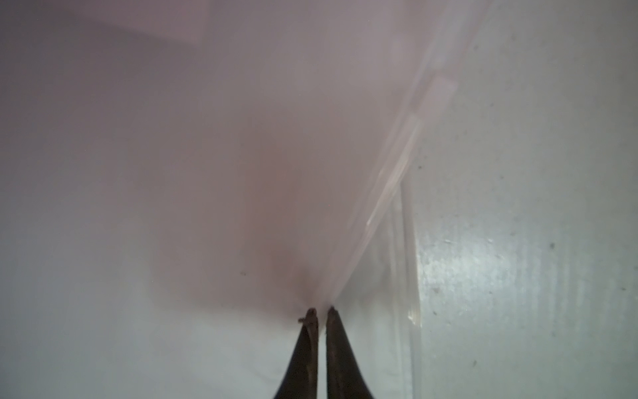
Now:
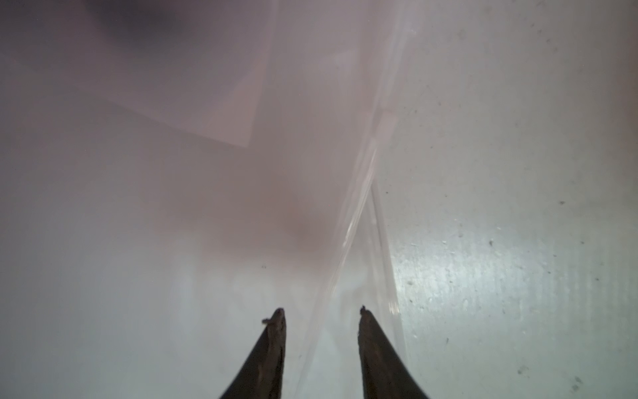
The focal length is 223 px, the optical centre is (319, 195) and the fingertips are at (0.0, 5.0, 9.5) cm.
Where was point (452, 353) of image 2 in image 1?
[479, 378]
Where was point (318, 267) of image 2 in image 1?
[323, 268]
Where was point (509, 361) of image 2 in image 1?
[548, 392]
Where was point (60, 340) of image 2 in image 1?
out of view
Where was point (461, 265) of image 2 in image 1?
[508, 272]
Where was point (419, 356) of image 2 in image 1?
[436, 380]
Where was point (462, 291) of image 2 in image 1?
[503, 305]
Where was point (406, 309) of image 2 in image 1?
[427, 323]
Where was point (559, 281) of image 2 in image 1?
[633, 300]
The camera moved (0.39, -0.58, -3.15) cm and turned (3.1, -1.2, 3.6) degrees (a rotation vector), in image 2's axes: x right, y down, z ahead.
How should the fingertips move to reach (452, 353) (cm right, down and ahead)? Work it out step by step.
In image 1: (479, 378)
Lens distortion: small
Without the rotation = (479, 378) rotated by (-3.1, 1.2, -3.6) degrees = (506, 391)
Shift in x = 506 - 452 = 54 px
Pixels from centre = 506 - 319 = 187 px
Depth = (focal length * move right - pixels from centre * move ahead) / shift = (223 * 0.39 - 187 * (-3.15)) / 54 = (86.97 - (-589.05)) / 54 = 676.02 / 54 = 12.5 cm
Right of the camera ≈ 7.5 cm
Down from the camera ≈ 8.3 cm
Offset = (right, down, depth) - fingertips = (7.5, 8.3, 12.5) - (0.0, 5.0, 9.5) = (7.5, 3.3, 3.0) cm
Would the fingertips close on that exact spot? no
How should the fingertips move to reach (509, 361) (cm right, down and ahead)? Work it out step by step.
In image 1: (548, 392)
Lens distortion: small
Without the rotation = (548, 392) rotated by (-3.1, 1.2, -3.6) degrees = (583, 403)
Shift in x = 583 - 509 = 74 px
Pixels from centre = 583 - 319 = 264 px
Depth = (focal length * move right - pixels from centre * move ahead) / shift = (223 * 0.39 - 264 * (-3.15)) / 74 = (86.97 - (-831.6)) / 74 = 918.57 / 74 = 12.4 cm
Right of the camera ≈ 10.6 cm
Down from the camera ≈ 8.7 cm
Offset = (right, down, depth) - fingertips = (10.6, 8.7, 12.4) - (0.0, 5.0, 9.5) = (10.6, 3.7, 2.9) cm
Would the fingertips close on that exact spot? no
